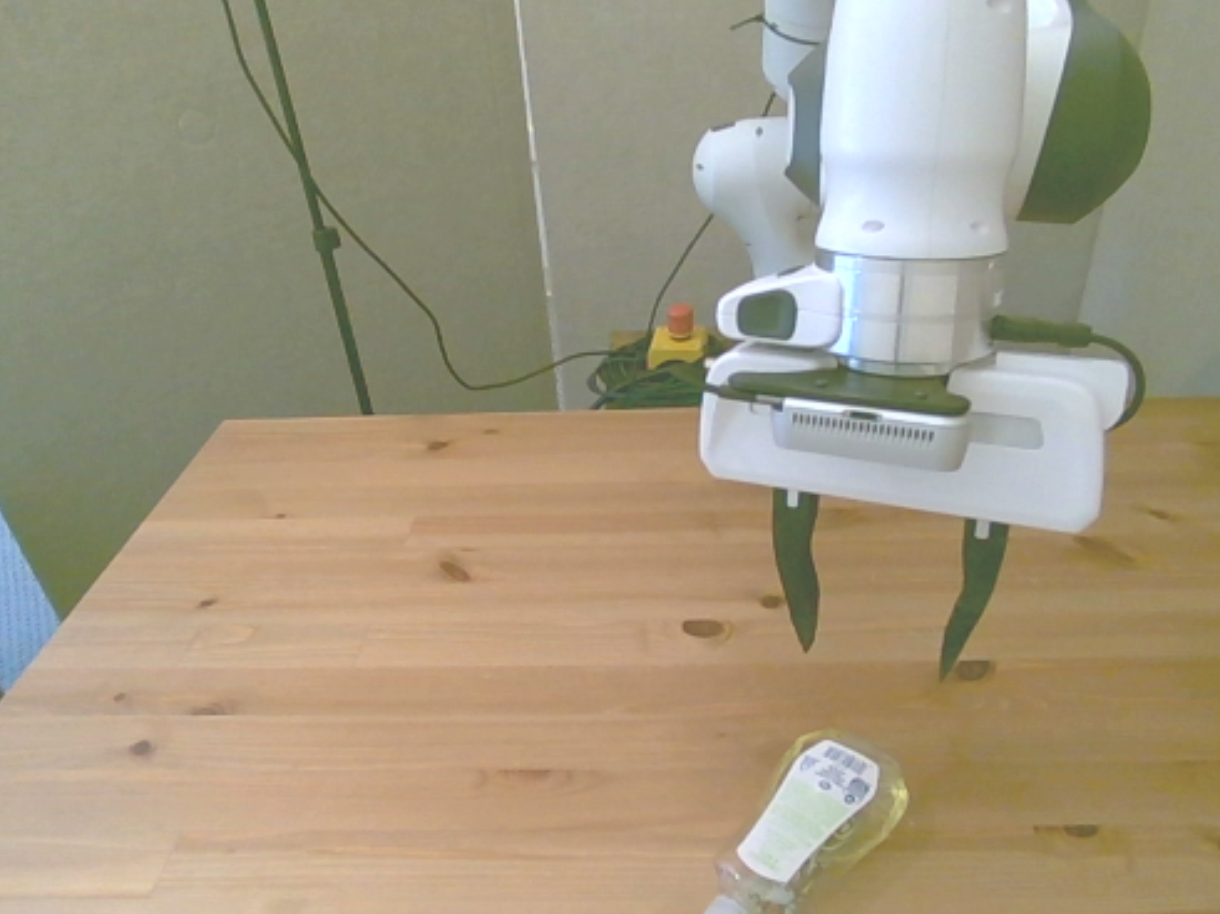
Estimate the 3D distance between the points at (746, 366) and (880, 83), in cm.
14.4
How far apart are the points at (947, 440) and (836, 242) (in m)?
0.108
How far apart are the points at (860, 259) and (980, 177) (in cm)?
5.8
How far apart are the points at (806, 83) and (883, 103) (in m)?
0.074
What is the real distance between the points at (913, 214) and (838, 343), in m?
0.065
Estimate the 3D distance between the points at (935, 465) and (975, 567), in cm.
5.8
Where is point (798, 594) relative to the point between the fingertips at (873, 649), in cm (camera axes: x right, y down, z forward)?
-4.1, -3.0, -0.4
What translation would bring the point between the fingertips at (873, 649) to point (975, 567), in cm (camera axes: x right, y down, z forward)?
3.9, -4.9, -5.1
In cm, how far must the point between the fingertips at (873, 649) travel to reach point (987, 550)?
9.2
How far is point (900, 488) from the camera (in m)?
0.481
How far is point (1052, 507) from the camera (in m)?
0.453
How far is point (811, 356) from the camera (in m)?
0.468
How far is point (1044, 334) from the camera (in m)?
0.442
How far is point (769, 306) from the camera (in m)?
0.464
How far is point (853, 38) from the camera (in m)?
0.408
